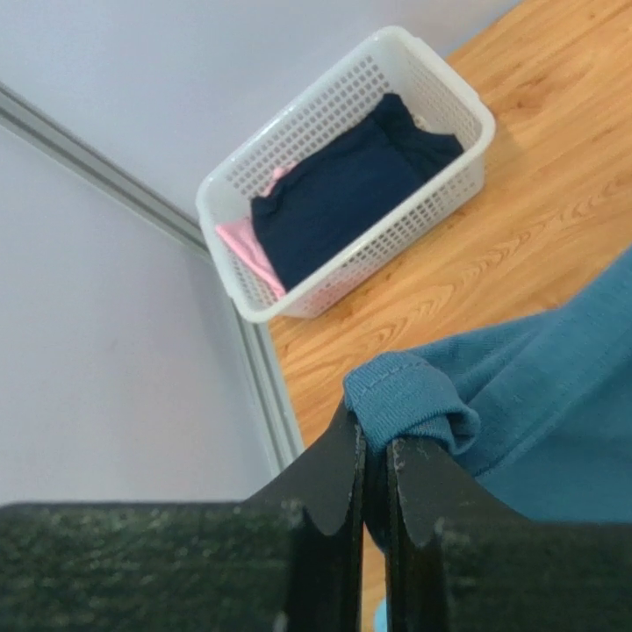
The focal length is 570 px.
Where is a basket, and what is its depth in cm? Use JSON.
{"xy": [391, 64], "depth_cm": 72.3}
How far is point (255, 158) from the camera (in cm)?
76.1
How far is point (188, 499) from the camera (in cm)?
56.9
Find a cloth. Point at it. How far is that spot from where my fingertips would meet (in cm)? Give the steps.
Where the fingertips would meet: pixel (378, 394), depth ≈ 14.9 cm
Cloth: pixel (355, 178), depth ≈ 72.8 cm
Forward = object depth - fingertip depth = 72.8 - 14.9 = 57.9 cm
Right of the fingertips ≈ -3.1 cm
Down from the fingertips ≈ -20.2 cm
Straight-line distance = √(forward² + right² + down²) = √(57.9² + (-3.1)² + (-20.2)²) = 61.4 cm
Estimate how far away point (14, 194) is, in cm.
59.0
